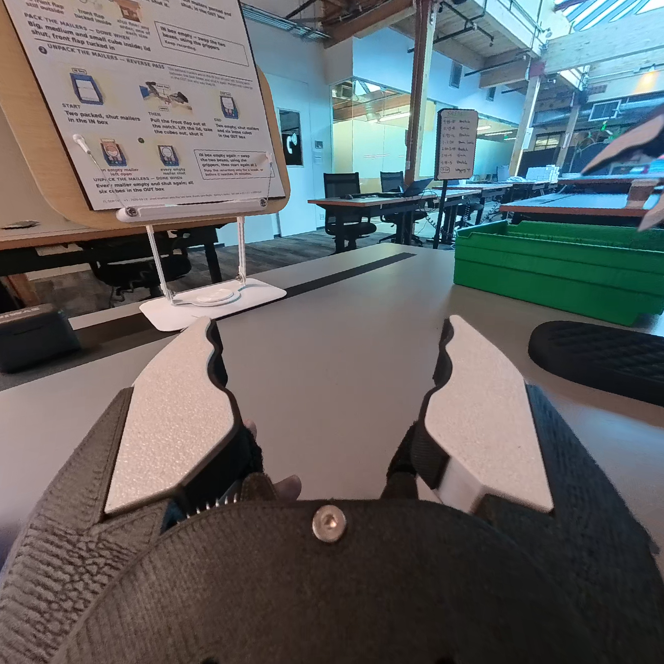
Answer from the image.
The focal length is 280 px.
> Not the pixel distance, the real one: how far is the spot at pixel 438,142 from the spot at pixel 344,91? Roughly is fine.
The distance separating the spot at pixel 438,142 and the spot at pixel 344,91 is roughly 4.7 metres.
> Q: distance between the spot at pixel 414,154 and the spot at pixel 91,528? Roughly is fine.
A string stretched from the spot at pixel 414,154 to the spot at pixel 91,528 would measure 5.2 metres.
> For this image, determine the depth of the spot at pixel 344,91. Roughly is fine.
The estimated depth of the spot at pixel 344,91 from the camera is 4.9 metres.
